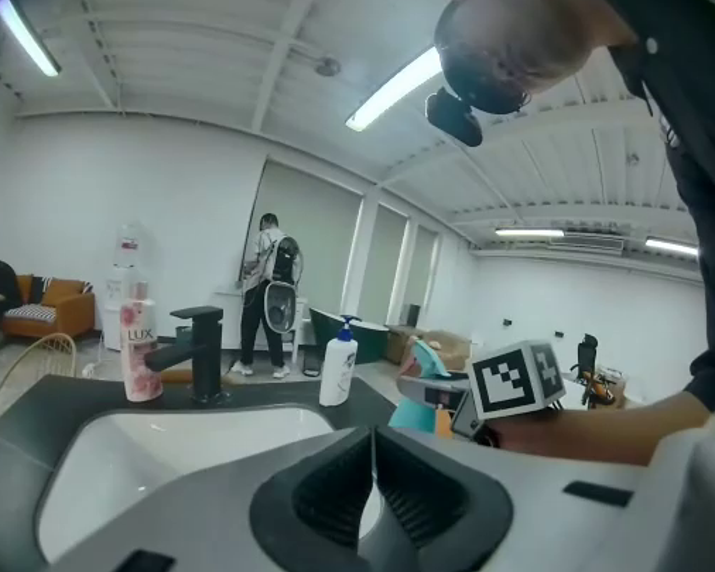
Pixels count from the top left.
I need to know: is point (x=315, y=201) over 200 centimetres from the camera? yep
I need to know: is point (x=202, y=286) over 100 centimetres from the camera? yep
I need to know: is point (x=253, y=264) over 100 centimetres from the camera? yep
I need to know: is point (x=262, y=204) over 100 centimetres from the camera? yep
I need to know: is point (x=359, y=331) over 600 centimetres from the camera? nope
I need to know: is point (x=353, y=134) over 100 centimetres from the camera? yep
